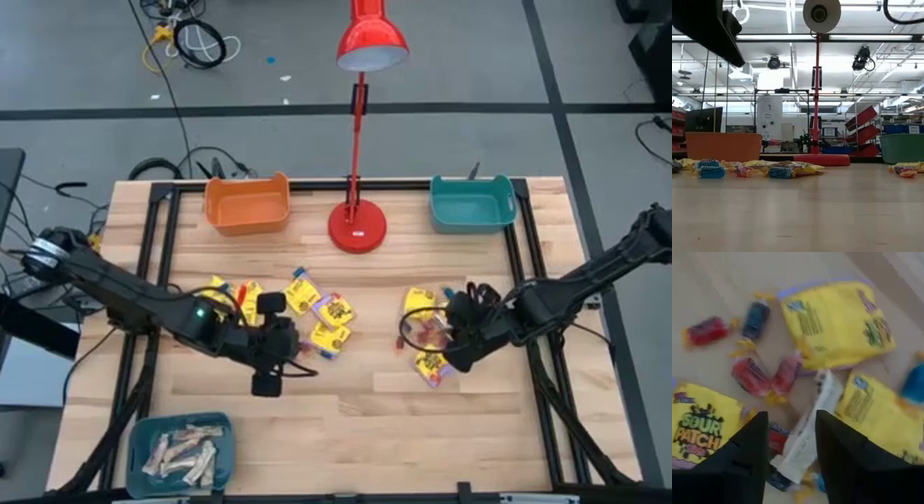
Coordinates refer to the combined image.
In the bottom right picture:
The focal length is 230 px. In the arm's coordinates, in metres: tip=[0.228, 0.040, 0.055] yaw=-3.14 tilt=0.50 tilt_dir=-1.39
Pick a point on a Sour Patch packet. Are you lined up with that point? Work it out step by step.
Sour Patch packet: at (694, 427)
Going straight down, the gripper lands at: (787, 415)
Gap right in the image ≈ -0.070 m
Gap up in the image ≈ -0.010 m
Image right, in the arm's axes = (cos(yaw), sin(yaw)) = (cos(-3.14), sin(-3.14)) = (-1.000, -0.002)
Image up, in the arm's axes = (-sin(yaw), cos(yaw)) = (0.002, -1.000)
Move = gap right × image right + gap up × image up = -0.070 × (-1.000, -0.002) + (-0.010) × (0.002, -1.000) = (0.070, 0.010) m
Goal = tip + move = (0.228, 0.040) + (0.070, 0.010) = (0.298, 0.050) m
Length of the move = √(0.070² + 0.010²) = 0.071 m
Lined up (within 0.02 m)? 0.071 ≥ 0.02, so no
